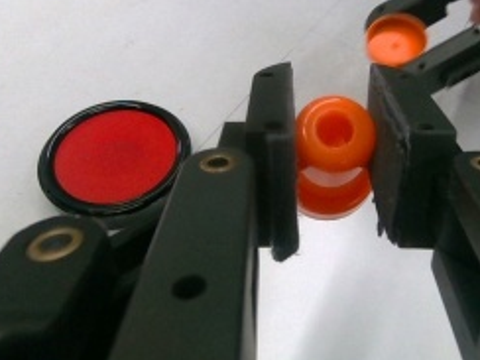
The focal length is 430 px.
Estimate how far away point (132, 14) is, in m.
0.287
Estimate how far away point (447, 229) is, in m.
0.079
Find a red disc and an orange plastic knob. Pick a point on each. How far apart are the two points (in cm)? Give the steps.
Red disc: at (117, 154), depth ~ 20.2 cm
Orange plastic knob: at (394, 36), depth ~ 19.1 cm
Gap in the image plane ~ 14.0 cm
Depth gap = 20.2 - 19.1 = 1.1 cm
Distance = sqrt(gap in the image plane**2 + depth gap**2) = sqrt(14.0**2 + 1.1**2) = 14.0 cm
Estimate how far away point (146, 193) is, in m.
0.190
